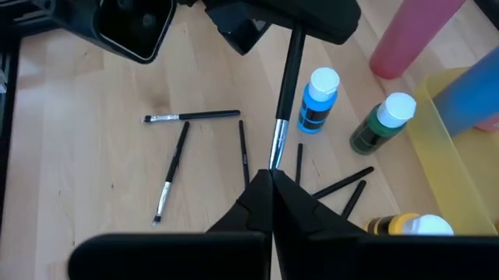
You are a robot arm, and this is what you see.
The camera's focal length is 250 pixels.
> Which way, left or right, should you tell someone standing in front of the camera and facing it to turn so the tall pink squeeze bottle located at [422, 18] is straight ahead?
left
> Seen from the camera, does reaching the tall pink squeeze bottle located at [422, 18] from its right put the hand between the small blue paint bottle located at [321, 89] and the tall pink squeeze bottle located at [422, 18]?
no
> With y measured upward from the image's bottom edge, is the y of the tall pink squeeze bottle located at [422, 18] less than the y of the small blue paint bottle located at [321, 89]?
no
